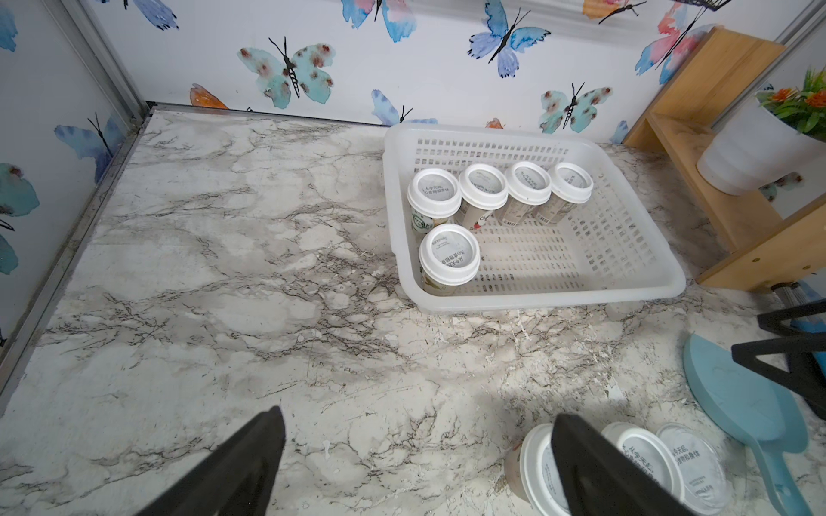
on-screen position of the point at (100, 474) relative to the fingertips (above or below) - below
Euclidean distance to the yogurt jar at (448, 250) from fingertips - 24.2 centimetres
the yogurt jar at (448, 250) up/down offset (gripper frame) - down by 4.7 centimetres
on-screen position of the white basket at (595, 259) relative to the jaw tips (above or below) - above
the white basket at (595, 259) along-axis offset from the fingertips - 31.5 centimetres
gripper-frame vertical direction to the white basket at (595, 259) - down
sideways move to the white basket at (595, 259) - right by 25.9 centimetres
